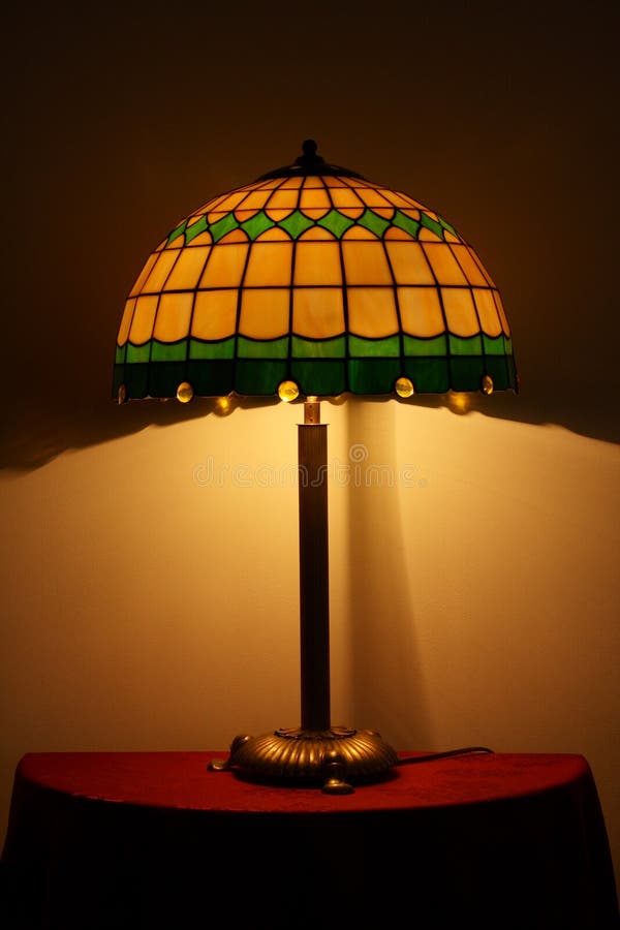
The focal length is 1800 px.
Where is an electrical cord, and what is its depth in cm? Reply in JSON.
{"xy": [442, 754], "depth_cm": 187.5}
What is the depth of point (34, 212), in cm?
205.2
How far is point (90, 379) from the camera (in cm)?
204.6
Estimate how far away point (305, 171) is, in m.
1.736
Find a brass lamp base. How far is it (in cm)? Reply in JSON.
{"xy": [310, 757], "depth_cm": 174.0}
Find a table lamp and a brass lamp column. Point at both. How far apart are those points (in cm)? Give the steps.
Table lamp: pixel (309, 341), depth ≈ 158.3 cm
Brass lamp column: pixel (315, 729), depth ≈ 178.0 cm
Gap in the image plane ≈ 37.0 cm
Depth gap = 178.0 − 158.3 = 19.7 cm
Distance = √(gap in the image plane² + depth gap²) = √(37.0² + 19.7²) = 41.9 cm
